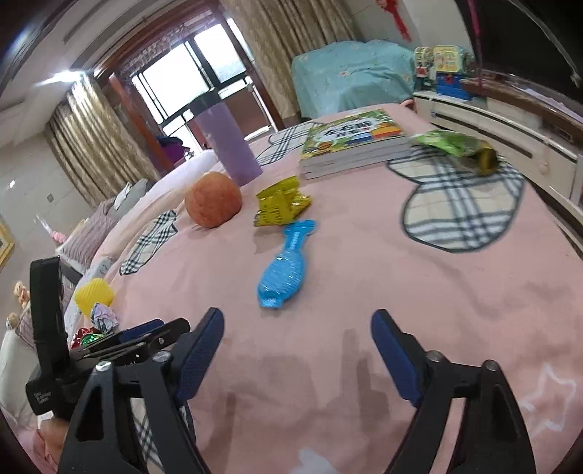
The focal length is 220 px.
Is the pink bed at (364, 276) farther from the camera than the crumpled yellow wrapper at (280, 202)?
No
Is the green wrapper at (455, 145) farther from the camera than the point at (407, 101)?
No
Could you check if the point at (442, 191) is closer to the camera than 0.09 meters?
No
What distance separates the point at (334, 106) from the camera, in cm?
133.7 centimeters
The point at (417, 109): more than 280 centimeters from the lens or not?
No
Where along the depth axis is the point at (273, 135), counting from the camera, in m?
0.564 meters
